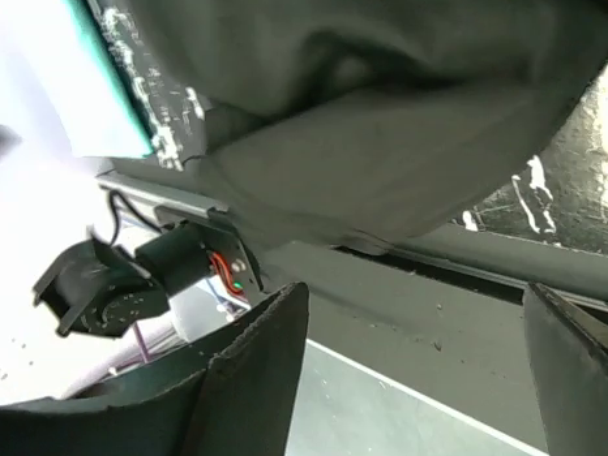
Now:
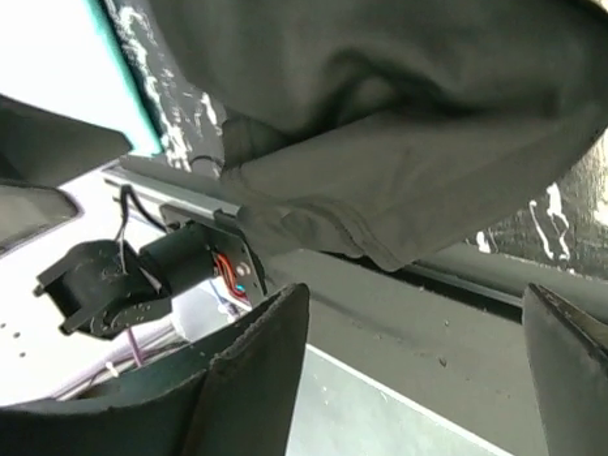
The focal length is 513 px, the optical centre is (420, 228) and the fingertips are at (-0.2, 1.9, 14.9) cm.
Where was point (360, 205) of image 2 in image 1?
[344, 189]
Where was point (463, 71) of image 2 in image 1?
[436, 43]
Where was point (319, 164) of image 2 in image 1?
[297, 146]
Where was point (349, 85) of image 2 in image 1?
[324, 66]
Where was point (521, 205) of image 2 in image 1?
[504, 180]
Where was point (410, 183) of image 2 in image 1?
[392, 163]
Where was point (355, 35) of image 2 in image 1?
[328, 15]
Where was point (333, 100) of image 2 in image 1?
[310, 82]
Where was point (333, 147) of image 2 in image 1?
[311, 129]
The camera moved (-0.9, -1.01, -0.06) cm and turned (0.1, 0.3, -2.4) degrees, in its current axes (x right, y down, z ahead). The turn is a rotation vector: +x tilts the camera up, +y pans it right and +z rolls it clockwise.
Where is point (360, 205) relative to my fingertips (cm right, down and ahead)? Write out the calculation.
In image 1: (344, 189)
Lens distortion: small
Without the rotation = (344, 189) rotated by (-0.1, -0.3, 2.4) degrees = (343, 187)
Disparity in y = 187 − 205 = -18 px
Pixels from centre = 187 − 228 = -41 px
Depth = (focal length × move down − pixels from centre × move ahead) ÷ disparity = (513 × (-1.01) − (-41) × (-0.06)) ÷ (-18) = (-518.13 − 2.46) ÷ (-18) = -520.59 ÷ (-18) = 28.9 cm
Right of the camera = (x − centre x) × depth ÷ focal length = (360 − 420) × 28.9 ÷ 513 = -3.4 cm
Down from the camera = (y − centre y) × depth ÷ focal length = (205 − 228) × 28.9 ÷ 513 = -1.3 cm
Offset = (right, down, depth) − fingertips = (-3.4, -1.3, 28.9) − (-0.2, 1.9, 14.9) = (-3.2, -3.2, 14.0) cm
Between the fingers? no
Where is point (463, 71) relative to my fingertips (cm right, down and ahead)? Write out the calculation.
In image 1: (436, 43)
Lens distortion: small
Without the rotation = (436, 43) rotated by (-0.1, -0.3, 2.4) degrees = (441, 45)
Disparity in y = 45 − 71 = -26 px
Pixels from centre = 45 − 228 = -183 px
Depth = (focal length × move down − pixels from centre × move ahead) ÷ disparity = (513 × (-1.01) − (-183) × (-0.06)) ÷ (-26) = (-518.13 − 10.98) ÷ (-26) = -529.11 ÷ (-26) = 20.4 cm
Right of the camera = (x − centre x) × depth ÷ focal length = (463 − 420) × 20.4 ÷ 513 = 1.7 cm
Down from the camera = (y − centre y) × depth ÷ focal length = (71 − 228) × 20.4 ÷ 513 = -6.2 cm
Offset = (right, down, depth) − fingertips = (1.7, -6.2, 20.4) − (-0.2, 1.9, 14.9) = (1.9, -8.1, 5.5) cm
Between the fingers? no
